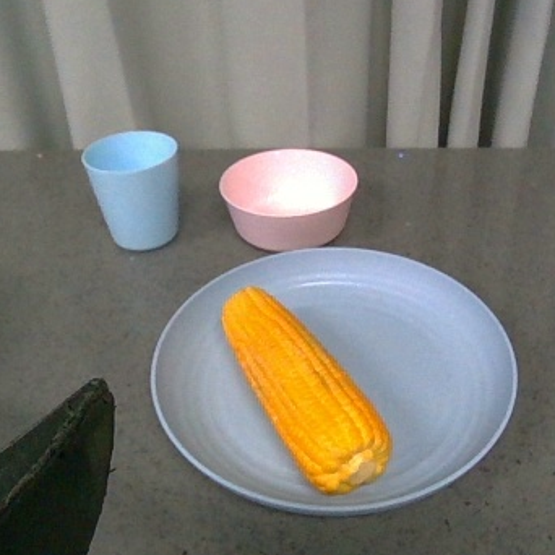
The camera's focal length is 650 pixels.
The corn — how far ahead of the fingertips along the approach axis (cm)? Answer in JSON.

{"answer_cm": 17.3}

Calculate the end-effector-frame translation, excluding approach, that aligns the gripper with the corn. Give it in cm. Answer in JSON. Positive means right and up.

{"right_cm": -0.8, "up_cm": -17.8}

